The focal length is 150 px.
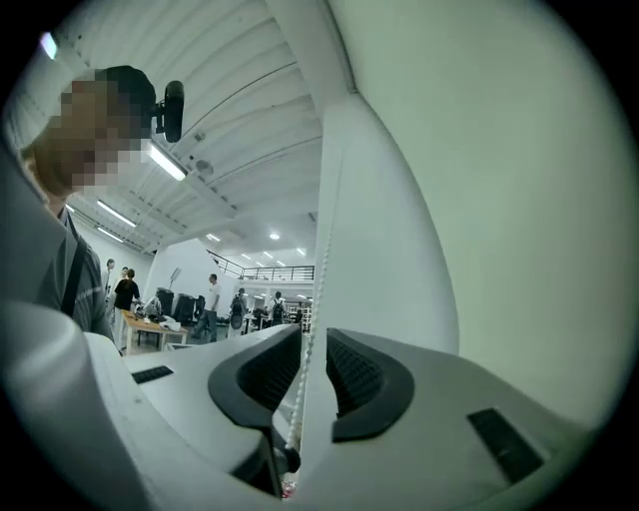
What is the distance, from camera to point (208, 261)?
3.98m

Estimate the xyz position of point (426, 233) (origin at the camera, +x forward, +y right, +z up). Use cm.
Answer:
(22.9, 19.3, 3.7)

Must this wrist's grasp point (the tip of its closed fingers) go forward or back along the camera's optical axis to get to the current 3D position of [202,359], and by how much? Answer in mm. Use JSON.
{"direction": "back", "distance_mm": 53}

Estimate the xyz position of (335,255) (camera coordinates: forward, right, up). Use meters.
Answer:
(0.273, 0.035, -0.001)

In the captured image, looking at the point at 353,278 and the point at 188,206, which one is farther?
the point at 188,206

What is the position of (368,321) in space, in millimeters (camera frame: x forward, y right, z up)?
(212, 79, -104)

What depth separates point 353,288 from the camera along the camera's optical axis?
0.24 metres

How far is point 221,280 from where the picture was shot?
4.15 meters

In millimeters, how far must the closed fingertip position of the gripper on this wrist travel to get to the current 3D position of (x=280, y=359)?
34

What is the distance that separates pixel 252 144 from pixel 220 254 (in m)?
3.79

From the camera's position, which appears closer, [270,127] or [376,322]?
[376,322]

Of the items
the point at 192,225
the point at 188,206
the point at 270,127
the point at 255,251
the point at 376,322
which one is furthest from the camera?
the point at 255,251

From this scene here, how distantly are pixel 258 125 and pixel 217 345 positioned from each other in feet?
5.46

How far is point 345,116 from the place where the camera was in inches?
19.48

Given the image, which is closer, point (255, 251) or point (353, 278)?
point (353, 278)

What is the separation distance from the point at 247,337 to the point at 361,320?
0.18m

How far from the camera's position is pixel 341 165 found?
1.201 feet

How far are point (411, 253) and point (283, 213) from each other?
189.5cm

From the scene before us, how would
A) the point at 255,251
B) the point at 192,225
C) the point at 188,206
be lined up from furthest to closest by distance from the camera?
the point at 255,251
the point at 192,225
the point at 188,206

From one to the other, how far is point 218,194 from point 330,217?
2334 mm

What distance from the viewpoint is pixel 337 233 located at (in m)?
0.29

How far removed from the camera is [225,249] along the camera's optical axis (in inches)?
156.83

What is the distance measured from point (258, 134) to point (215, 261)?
13.855 feet

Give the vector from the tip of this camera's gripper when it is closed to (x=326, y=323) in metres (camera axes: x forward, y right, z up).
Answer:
(0.123, 0.023, -0.060)

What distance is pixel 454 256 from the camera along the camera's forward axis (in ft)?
0.50

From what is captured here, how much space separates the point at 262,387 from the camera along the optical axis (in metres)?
0.06

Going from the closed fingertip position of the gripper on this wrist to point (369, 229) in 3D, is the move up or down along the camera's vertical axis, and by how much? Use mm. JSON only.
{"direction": "up", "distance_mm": 100}
